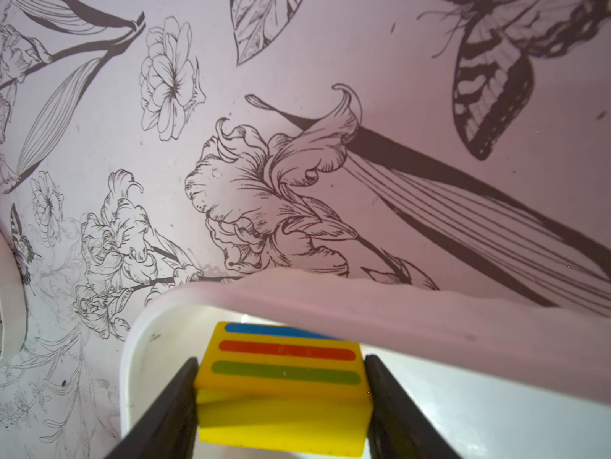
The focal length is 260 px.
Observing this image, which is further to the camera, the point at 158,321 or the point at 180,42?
the point at 180,42

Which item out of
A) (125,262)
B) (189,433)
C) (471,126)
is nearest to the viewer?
(189,433)

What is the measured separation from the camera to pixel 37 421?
10.64 inches

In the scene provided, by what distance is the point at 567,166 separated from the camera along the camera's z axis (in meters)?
0.10

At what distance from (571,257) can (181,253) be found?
187 millimetres

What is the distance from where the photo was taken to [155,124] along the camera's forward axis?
0.521 ft

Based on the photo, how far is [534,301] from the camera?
104 mm

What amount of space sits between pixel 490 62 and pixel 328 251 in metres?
0.09

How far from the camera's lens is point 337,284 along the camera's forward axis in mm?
124

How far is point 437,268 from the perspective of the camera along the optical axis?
0.373 feet

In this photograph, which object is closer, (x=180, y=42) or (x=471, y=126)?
(x=471, y=126)

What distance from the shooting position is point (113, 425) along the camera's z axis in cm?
21.6

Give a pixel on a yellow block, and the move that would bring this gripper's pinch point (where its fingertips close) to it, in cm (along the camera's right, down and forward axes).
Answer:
(278,421), offset (0.0, 0.7, -1.5)

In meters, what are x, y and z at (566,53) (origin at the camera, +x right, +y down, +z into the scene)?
(0.086, -0.054, 0.094)

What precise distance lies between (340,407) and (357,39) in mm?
131

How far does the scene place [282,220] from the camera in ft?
0.45

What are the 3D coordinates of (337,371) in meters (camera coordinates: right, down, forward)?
(0.010, 0.043, 0.085)
